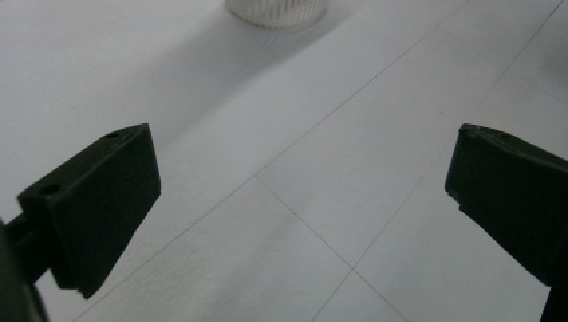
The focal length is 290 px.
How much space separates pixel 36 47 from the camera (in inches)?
9.91

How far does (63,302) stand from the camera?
0.522ft

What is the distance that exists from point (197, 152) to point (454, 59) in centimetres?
29.7

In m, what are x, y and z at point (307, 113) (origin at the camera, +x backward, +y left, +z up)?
(-0.254, -0.020, 0.042)

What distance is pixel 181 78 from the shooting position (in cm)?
25.6

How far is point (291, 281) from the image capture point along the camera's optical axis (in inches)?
7.14

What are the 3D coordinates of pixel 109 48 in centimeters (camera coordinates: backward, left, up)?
(-26.2, 15.9, 10.2)

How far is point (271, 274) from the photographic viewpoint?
0.596 feet

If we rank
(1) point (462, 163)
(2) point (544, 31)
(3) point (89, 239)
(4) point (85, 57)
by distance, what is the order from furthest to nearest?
(2) point (544, 31) → (4) point (85, 57) → (1) point (462, 163) → (3) point (89, 239)

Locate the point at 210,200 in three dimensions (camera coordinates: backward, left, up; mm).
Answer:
(-202, 51, -27)

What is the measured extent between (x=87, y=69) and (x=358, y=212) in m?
0.254

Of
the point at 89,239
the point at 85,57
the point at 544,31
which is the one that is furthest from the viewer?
the point at 544,31

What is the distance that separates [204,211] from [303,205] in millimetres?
69

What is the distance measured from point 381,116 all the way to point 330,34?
4.60 inches

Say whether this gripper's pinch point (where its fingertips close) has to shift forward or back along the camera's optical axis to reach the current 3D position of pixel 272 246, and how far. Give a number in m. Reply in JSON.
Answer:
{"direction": "forward", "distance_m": 0.083}

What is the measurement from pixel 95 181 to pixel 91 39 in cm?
27.1

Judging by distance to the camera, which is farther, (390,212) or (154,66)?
(154,66)

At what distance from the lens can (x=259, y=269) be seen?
18.3cm

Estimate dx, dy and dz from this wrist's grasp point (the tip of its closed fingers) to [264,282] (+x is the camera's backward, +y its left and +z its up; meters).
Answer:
(-0.071, 0.017, -0.079)

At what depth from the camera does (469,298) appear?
0.625 ft

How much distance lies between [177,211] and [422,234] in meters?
0.173

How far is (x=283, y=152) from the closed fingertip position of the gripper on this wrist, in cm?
12.3

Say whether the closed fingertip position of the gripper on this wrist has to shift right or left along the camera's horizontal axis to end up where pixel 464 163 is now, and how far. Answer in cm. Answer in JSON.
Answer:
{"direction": "right", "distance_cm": 4.7}

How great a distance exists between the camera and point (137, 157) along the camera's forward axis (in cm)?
7.8

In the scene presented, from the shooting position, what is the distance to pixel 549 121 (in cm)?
29.2

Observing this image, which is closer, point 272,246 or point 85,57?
point 272,246

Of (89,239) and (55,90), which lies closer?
(89,239)
